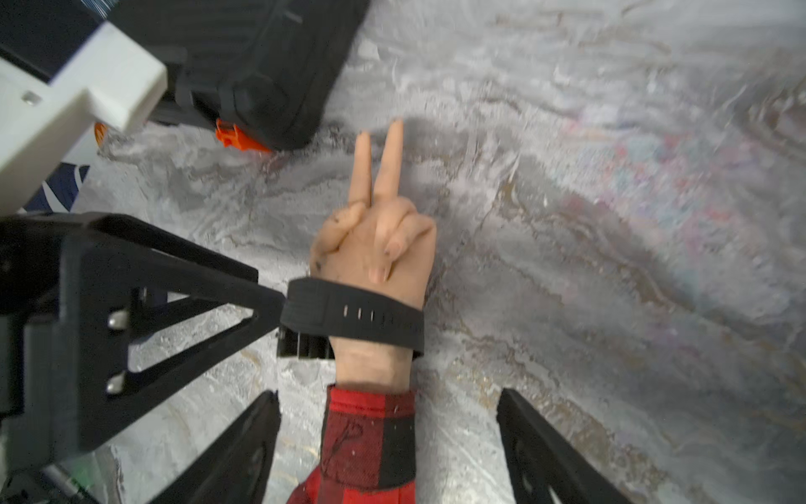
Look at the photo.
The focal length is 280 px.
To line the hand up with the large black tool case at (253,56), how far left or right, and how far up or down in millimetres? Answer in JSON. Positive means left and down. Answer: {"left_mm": 126, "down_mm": -117}
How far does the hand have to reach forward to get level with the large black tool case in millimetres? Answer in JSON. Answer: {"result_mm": 235}
